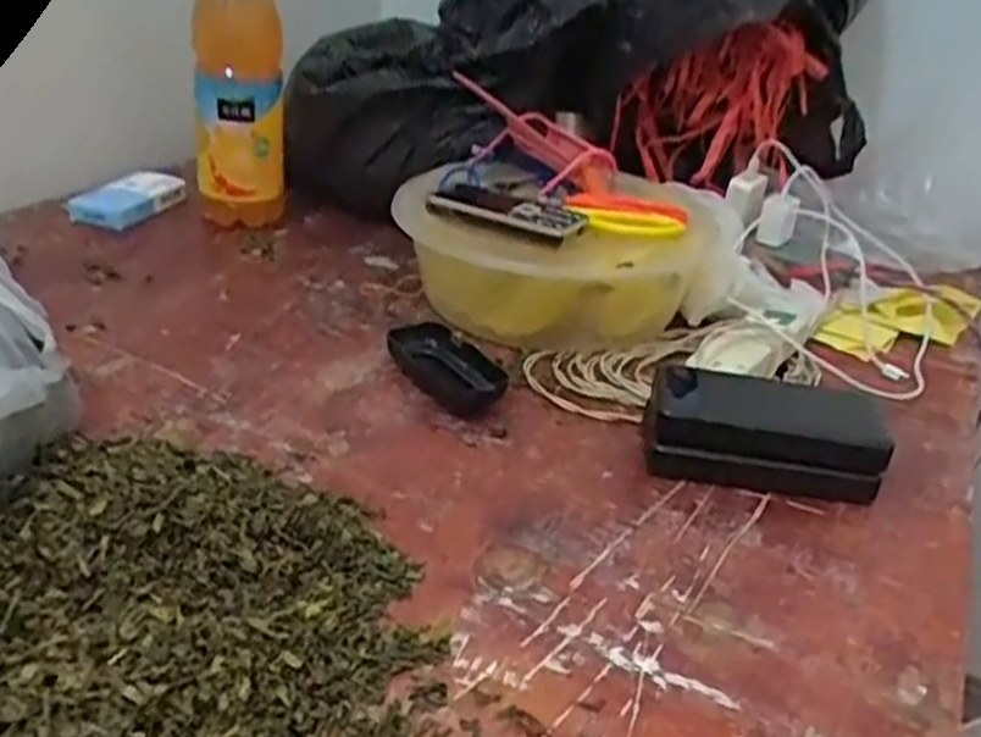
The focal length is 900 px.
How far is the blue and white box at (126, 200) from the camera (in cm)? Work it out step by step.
Edge pixels: (74, 222), (183, 179)
Real size ~ 12.4 cm
Size in pixels = sqrt((183 - 74)**2 + (222 - 179)**2) = 117 px
Distance from the camera = focal length * real size / size in pixels = 900 * 12.4 / 117 = 95.4 cm
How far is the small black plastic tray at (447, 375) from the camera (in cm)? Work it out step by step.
Edge pixels: (395, 327), (493, 403)
Real size ~ 9.7 cm
Size in pixels = sqrt((493 - 395)**2 + (403 - 327)**2) = 124 px
Distance from the camera = focal length * real size / size in pixels = 900 * 9.7 / 124 = 70.4 cm
